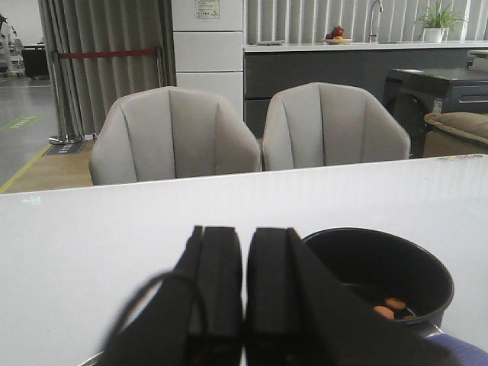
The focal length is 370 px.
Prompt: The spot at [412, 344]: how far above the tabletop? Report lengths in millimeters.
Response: 285 millimeters

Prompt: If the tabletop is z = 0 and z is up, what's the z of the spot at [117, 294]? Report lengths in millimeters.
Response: 0 millimeters

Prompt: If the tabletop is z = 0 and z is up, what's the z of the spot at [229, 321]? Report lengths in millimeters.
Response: 277 millimeters

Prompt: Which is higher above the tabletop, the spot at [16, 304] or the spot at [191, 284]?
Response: the spot at [191, 284]

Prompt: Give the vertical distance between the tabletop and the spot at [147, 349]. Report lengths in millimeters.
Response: 283 millimeters

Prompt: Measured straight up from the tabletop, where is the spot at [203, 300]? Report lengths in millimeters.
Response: 279 millimeters

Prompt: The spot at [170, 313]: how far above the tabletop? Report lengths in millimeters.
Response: 282 millimeters

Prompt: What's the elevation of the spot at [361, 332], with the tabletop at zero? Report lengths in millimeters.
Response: 284 millimeters

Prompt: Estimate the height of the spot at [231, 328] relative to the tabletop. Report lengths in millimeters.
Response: 277 millimeters

